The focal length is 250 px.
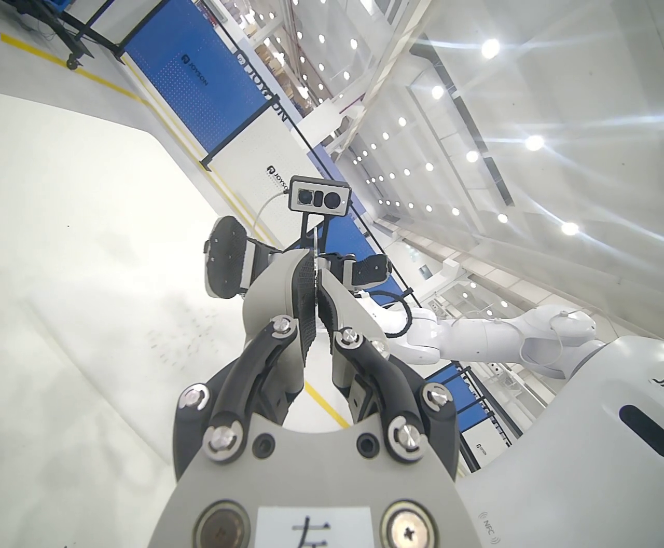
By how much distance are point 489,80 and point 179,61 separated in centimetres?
413.2

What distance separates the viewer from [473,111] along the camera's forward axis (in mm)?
3999

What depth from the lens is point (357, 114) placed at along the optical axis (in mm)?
5913

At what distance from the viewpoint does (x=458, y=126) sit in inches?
174.76

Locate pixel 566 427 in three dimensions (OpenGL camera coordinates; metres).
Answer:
(0.335, -0.212, -0.311)

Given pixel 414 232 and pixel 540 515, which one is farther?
pixel 414 232

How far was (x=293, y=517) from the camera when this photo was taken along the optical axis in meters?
0.048

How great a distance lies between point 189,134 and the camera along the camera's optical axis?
258.9cm

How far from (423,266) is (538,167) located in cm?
359.7

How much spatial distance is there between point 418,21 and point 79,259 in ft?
17.199

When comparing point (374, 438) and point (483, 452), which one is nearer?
point (374, 438)

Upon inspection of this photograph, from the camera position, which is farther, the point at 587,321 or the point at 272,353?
the point at 587,321

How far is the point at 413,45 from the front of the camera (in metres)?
3.953

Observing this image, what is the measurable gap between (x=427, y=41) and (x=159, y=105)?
163.87 inches

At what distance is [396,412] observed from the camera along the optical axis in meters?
0.065

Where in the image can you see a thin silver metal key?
[314,240]

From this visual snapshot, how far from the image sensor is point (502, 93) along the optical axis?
134.89 inches

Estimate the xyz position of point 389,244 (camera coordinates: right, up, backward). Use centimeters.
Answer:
(192.0, 86.6, -710.5)
